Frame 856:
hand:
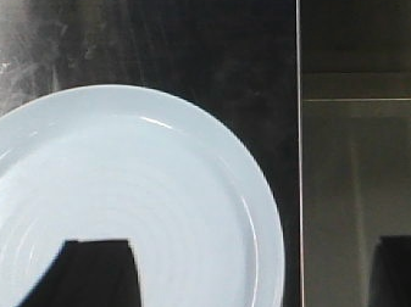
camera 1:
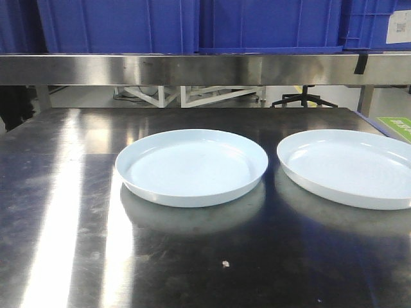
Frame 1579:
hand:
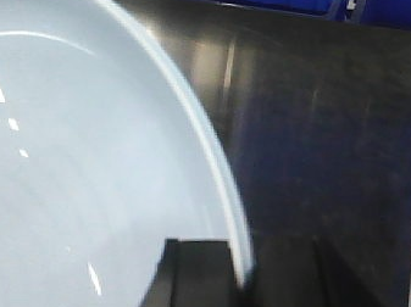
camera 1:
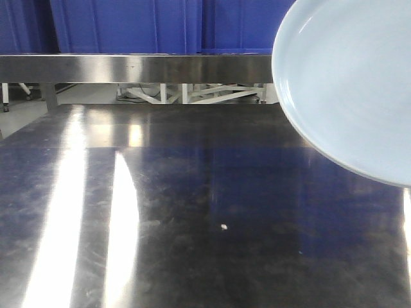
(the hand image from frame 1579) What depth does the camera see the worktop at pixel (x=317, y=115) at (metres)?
0.464

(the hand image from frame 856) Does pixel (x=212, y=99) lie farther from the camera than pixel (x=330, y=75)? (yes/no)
No

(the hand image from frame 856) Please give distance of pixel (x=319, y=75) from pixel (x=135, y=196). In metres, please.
0.515

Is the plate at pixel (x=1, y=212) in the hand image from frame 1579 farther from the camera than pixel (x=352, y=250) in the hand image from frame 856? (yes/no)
No

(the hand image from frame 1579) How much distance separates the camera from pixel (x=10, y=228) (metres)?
0.173

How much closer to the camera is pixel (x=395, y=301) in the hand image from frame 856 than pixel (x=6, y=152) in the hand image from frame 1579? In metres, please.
0.077

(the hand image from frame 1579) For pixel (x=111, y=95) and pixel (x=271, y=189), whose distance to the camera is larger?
pixel (x=271, y=189)

